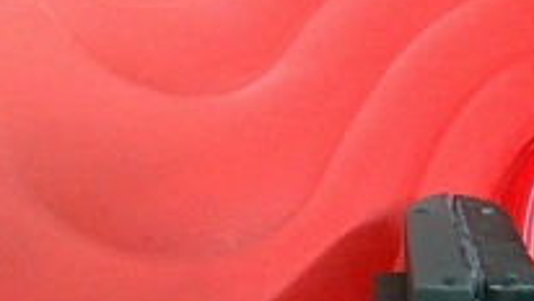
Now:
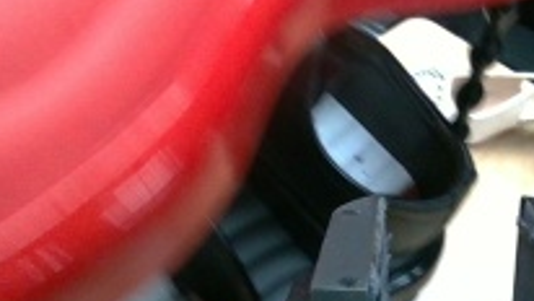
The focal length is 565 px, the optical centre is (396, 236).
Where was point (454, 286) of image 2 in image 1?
out of view
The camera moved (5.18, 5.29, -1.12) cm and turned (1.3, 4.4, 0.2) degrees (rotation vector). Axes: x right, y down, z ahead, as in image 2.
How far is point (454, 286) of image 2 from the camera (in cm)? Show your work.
In image 1: out of view, so can't triangulate
Depth by eye ≈ 46.9 cm
